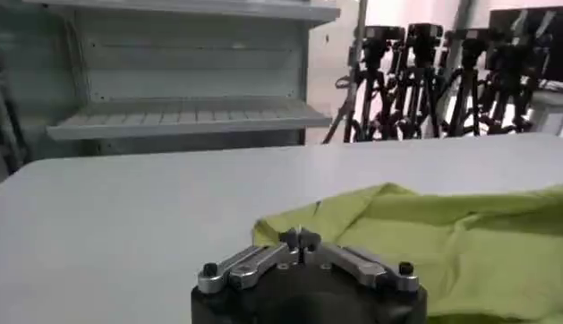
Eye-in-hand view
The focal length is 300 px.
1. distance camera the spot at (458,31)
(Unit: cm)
About 138.6 cm
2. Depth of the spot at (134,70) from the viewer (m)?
About 1.172 m
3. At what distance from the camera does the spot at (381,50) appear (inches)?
About 46.0 in
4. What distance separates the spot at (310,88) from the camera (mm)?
About 1406 mm
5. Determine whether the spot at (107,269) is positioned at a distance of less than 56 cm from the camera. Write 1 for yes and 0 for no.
1
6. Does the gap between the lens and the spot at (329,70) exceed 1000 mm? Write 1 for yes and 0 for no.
1
